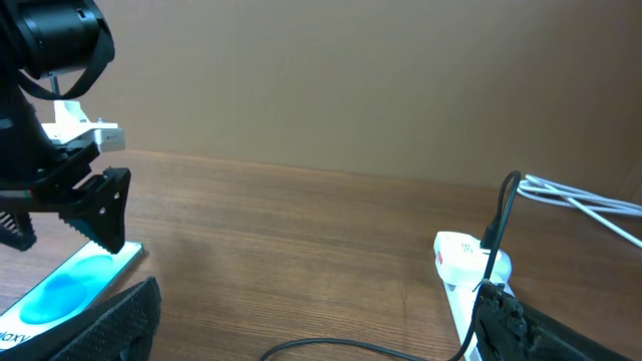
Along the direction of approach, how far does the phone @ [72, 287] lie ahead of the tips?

The phone @ [72, 287]: 6.8 inches.

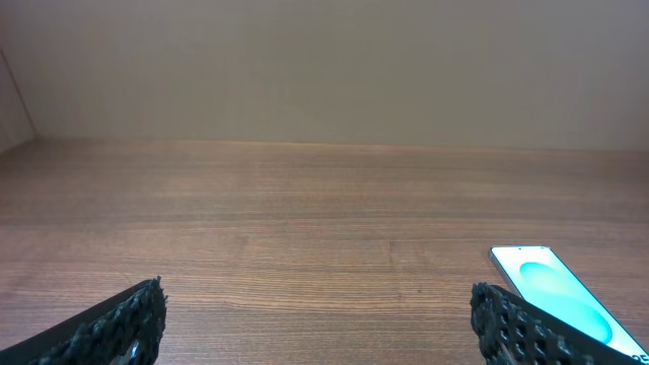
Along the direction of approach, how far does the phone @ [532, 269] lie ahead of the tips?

The phone @ [532, 269]: 7.7 inches.

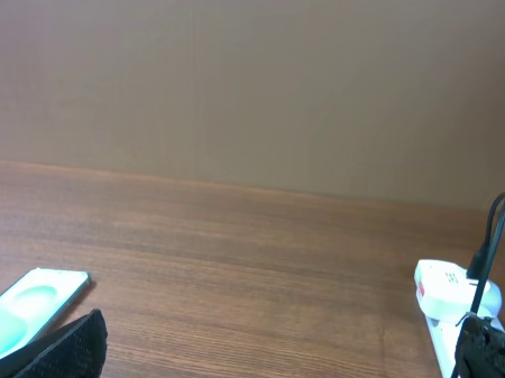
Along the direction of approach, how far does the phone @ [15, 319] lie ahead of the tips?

The phone @ [15, 319]: 7.0 inches.

